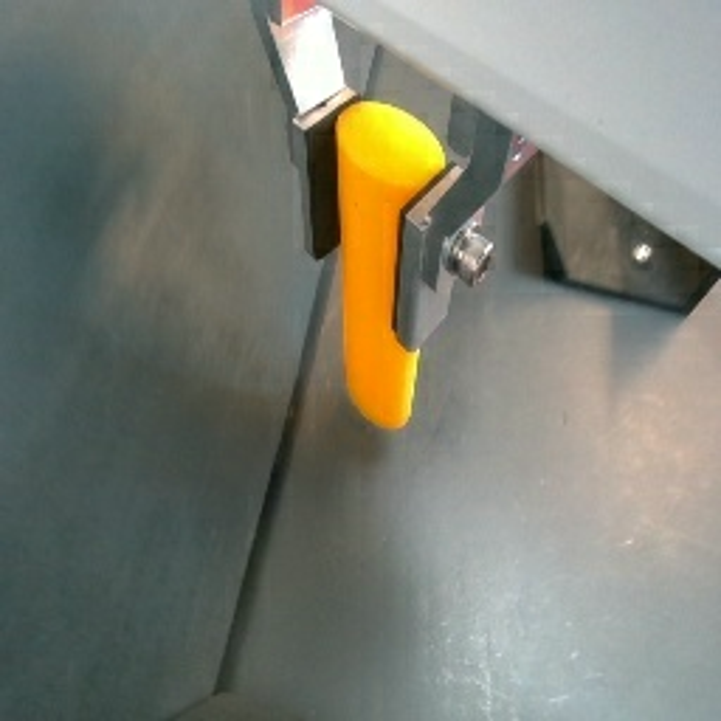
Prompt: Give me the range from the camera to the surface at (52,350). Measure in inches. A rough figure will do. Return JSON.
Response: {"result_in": 6}

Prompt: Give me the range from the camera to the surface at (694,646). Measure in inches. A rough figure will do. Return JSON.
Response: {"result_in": 8}

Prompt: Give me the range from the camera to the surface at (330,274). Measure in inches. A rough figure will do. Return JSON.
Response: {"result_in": 11}

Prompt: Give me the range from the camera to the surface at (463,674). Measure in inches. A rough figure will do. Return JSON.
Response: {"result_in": 7}

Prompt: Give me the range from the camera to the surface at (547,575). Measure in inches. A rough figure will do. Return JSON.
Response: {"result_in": 8}

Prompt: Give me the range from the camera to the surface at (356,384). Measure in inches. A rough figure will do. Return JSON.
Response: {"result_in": 7}

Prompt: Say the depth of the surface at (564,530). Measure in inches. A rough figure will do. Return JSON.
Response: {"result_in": 8}

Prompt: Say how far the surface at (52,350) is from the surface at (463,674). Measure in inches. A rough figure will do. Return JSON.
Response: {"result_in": 7}

